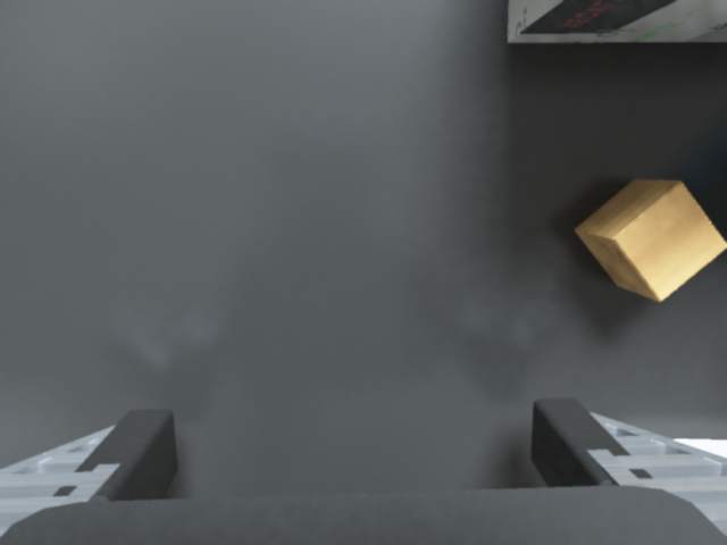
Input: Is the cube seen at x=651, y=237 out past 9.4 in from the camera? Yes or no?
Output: no
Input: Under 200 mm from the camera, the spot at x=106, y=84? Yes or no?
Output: yes
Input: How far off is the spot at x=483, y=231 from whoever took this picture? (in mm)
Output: 115 mm
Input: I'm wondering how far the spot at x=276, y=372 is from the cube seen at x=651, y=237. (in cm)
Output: 7.9 cm
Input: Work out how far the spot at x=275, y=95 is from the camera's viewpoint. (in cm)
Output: 10.7 cm
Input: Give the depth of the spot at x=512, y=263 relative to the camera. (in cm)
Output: 11.6 cm
